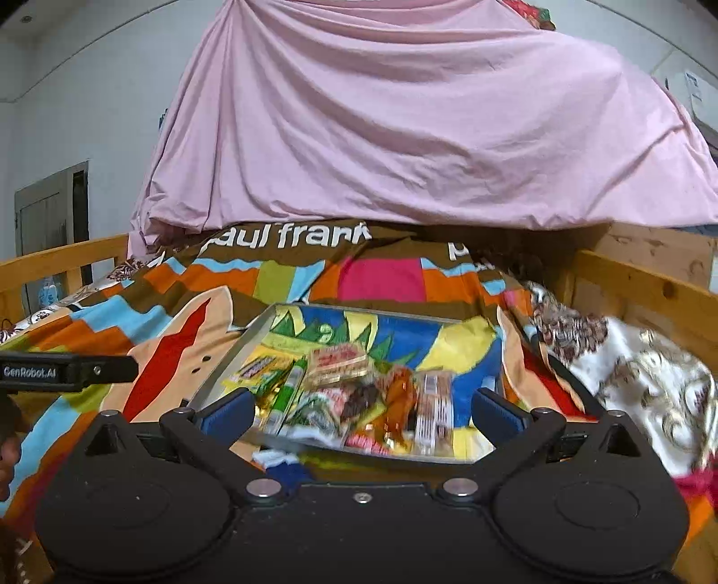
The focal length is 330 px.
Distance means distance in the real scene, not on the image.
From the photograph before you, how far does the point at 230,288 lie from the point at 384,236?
30.6cm

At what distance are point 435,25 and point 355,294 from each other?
2.429ft

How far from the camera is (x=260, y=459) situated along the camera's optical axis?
30.8 cm

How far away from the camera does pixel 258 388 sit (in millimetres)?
365

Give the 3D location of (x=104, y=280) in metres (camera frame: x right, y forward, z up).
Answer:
(-0.563, 0.571, 0.065)

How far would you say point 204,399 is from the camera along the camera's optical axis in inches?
14.60

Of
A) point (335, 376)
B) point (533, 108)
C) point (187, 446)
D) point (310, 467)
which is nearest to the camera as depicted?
point (187, 446)

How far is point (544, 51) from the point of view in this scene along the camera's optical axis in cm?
46.7

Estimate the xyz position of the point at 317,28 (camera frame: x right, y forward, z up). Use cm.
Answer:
(-12.2, 67.2, 76.7)

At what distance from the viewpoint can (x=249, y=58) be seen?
0.78 m

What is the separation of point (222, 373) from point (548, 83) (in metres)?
0.78

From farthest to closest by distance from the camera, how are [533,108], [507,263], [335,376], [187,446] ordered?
[507,263] → [533,108] → [335,376] → [187,446]

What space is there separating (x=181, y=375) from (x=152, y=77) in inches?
50.32

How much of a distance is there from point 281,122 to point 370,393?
0.74m

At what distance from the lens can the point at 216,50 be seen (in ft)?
2.54

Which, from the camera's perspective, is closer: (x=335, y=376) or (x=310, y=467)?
(x=310, y=467)

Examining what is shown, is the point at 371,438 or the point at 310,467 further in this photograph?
the point at 371,438

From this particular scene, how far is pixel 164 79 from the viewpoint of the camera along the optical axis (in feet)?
2.94

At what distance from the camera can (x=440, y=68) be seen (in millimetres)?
574

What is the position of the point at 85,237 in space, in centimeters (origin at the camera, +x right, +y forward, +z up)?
(-125.8, 110.5, 32.8)

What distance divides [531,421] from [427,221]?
1.987 ft

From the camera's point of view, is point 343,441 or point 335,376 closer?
point 343,441

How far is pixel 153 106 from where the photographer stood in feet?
3.07
